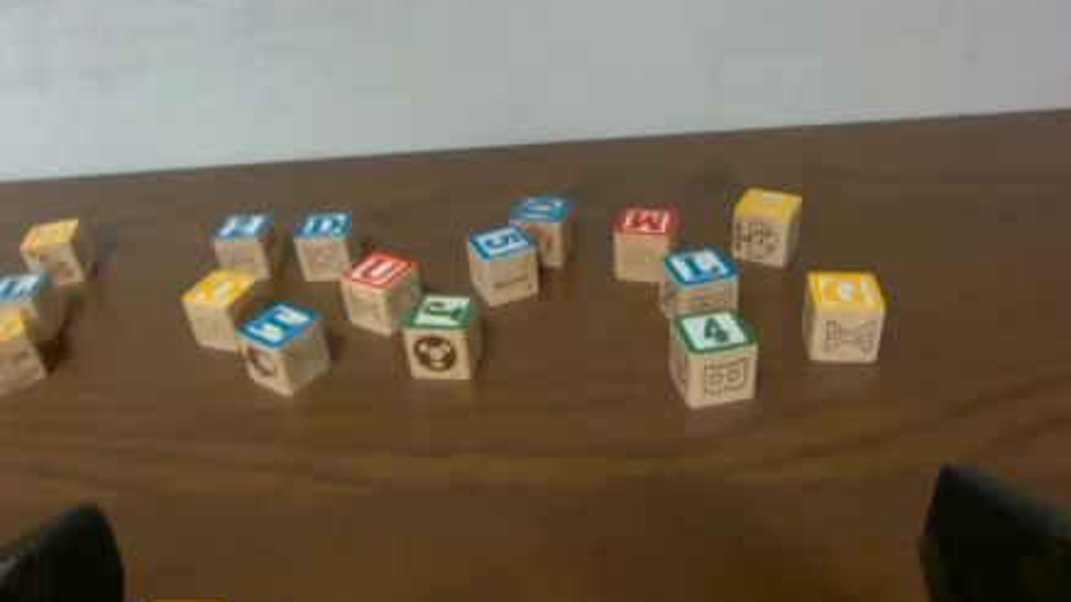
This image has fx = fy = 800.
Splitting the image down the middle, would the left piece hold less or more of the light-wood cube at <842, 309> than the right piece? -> less
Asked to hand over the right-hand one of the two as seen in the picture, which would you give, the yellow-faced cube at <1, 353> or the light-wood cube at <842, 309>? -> the light-wood cube
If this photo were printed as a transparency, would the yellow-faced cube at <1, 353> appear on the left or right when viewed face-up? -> left
